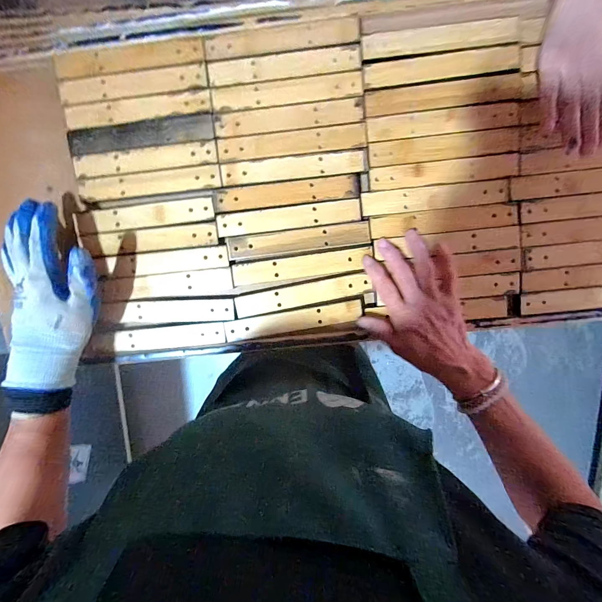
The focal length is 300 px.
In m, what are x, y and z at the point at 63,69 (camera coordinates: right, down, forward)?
(-0.291, -0.282, 0.364)

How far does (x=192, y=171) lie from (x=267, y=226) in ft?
0.375

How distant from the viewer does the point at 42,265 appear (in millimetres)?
332

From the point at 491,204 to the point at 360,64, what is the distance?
23.3 centimetres

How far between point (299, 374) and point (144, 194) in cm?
32.0

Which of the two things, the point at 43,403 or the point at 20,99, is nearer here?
the point at 43,403

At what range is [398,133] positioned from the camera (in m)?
0.364

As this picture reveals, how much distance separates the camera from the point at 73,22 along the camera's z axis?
1.274 feet

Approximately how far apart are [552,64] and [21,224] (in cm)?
61.9

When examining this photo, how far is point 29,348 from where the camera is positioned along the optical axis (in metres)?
0.336

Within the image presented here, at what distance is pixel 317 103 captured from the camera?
0.362 m

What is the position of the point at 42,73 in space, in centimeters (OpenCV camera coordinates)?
(-31.6, -27.9, 36.5)

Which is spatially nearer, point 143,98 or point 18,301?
point 18,301

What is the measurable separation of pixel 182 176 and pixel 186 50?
146 mm

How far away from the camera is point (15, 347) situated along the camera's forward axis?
336mm

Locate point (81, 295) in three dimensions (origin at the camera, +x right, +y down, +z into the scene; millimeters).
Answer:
(-245, -6, 333)

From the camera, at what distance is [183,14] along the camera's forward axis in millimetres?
371

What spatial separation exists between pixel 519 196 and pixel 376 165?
0.590 feet

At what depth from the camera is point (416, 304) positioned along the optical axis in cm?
36.0

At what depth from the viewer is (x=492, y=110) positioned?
14.15 inches
